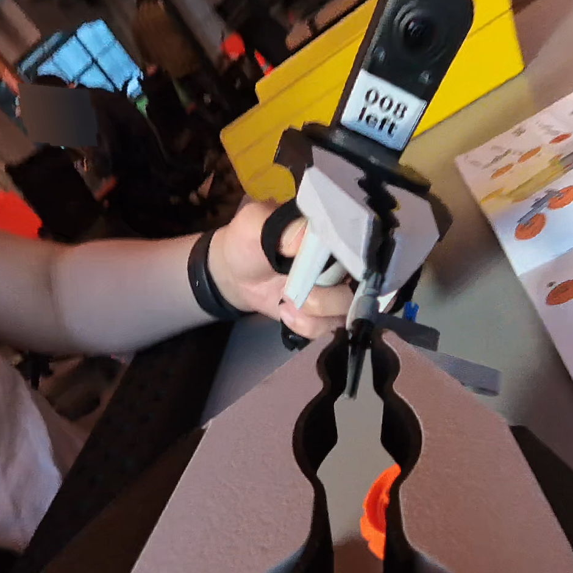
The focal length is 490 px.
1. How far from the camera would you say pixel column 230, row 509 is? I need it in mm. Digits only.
75
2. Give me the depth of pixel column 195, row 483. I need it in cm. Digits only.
8.1
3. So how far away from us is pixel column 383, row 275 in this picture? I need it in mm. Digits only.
162
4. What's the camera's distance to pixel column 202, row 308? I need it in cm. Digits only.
36.8
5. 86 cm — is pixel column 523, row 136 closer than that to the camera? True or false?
True.
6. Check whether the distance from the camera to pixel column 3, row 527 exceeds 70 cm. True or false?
False.
